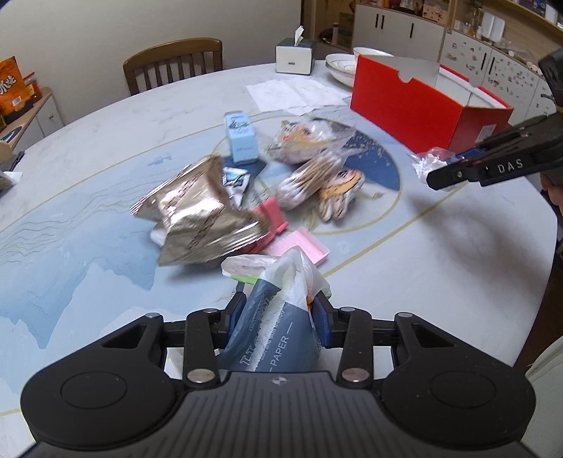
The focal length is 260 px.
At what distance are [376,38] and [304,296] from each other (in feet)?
8.687

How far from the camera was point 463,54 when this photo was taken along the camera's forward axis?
1.220 metres

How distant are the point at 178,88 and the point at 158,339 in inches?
23.00

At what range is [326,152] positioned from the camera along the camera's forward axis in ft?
0.819

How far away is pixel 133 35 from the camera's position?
74.5 cm

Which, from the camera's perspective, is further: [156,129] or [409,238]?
[156,129]

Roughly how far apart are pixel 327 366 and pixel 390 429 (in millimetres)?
143

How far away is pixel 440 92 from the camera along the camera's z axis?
25.7cm

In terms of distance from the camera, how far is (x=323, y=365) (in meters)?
0.173

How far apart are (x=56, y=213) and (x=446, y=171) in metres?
0.452

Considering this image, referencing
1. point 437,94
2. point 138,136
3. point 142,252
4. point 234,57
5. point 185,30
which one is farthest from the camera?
point 234,57

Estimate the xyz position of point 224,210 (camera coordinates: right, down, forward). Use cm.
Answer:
(-3.9, -1.8, 18.9)

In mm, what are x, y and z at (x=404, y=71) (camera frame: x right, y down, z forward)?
(252, -328, 411)

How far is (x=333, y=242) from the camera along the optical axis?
241 mm

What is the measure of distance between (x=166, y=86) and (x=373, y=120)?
46.9 cm

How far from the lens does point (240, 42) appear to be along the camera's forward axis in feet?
3.394

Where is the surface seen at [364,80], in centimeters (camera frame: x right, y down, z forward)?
(14.1, -25.6, 36.5)

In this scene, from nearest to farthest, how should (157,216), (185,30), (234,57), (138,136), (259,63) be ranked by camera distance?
(157,216), (138,136), (185,30), (234,57), (259,63)

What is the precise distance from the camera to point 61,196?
284mm

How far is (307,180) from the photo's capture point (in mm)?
237

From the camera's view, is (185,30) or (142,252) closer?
(142,252)

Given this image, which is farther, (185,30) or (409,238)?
(185,30)

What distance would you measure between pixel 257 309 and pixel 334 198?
0.162 metres
